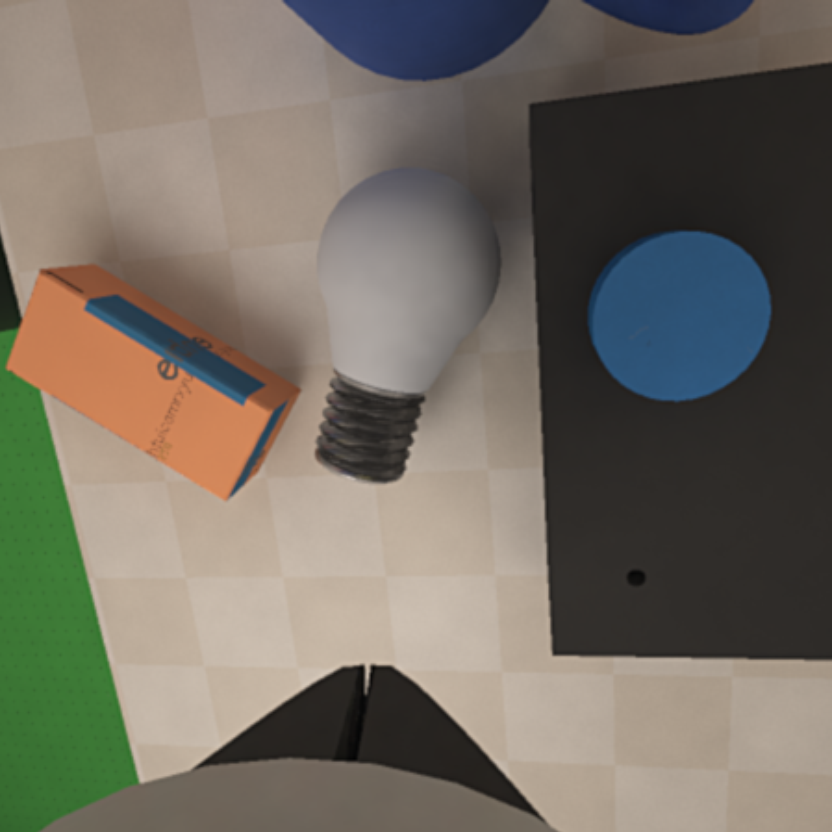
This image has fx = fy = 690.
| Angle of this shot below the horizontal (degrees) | 73 deg |
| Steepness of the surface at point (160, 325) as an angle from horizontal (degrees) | 90 deg |
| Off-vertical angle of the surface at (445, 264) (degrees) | 59 deg |
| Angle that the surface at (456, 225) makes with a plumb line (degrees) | 43 deg |
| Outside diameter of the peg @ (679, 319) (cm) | 3 centimeters |
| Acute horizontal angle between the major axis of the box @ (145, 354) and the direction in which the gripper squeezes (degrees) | 31 deg |
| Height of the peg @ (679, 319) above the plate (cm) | 1 centimeter |
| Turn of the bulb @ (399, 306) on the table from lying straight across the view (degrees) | 75 deg |
